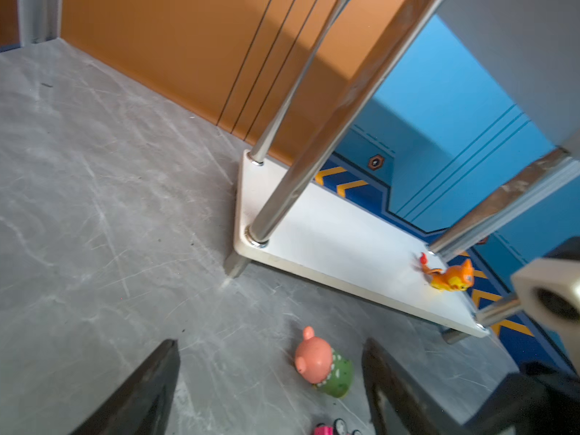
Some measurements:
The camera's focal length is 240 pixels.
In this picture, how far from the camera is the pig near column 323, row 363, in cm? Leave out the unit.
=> 25.3
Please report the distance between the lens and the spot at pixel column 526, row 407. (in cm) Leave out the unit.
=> 15.9
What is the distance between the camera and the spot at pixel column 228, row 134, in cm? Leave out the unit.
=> 53.5
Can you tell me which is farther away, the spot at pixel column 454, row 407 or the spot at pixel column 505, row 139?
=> spot at pixel column 505, row 139
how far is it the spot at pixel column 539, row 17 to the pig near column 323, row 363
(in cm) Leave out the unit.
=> 33.8
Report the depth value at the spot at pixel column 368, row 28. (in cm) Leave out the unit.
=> 48.8
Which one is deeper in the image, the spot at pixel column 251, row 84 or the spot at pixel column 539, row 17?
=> spot at pixel column 251, row 84
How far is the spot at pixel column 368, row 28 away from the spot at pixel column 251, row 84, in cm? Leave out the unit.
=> 25.3
